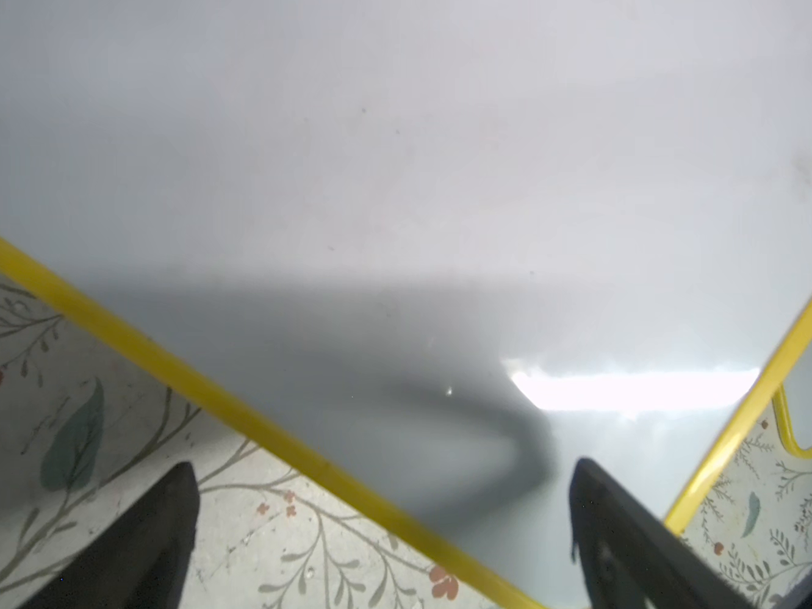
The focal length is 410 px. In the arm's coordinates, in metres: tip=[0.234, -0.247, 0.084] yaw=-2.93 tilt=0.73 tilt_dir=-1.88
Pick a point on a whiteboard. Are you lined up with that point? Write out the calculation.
Whiteboard: at (365, 136)
Going straight down, the gripper lands at: (307, 415)
Gap right in the image ≈ -0.009 m, after correcting for the viewing angle (in raw pixels, the point is right of the landing spot)
Gap up in the image ≈ 0.073 m
Image right, in the arm's axes = (cos(yaw), sin(yaw)) = (cos(-2.93), sin(-2.93)) = (-0.978, -0.210)
Image up, in the arm's axes = (-sin(yaw), cos(yaw)) = (0.210, -0.978)
Move = gap right · image right + gap up · image up = -0.009 · (-0.978, -0.210) + 0.073 · (0.210, -0.978) = (0.024, -0.070) m
Target = tip + move = (0.234, -0.247) + (0.024, -0.070) = (0.258, -0.317) m
Length of the move = √(0.024² + (-0.070)²) = 0.074 m
Lined up (within 0.02 m)? 0.074 ≥ 0.02, so no
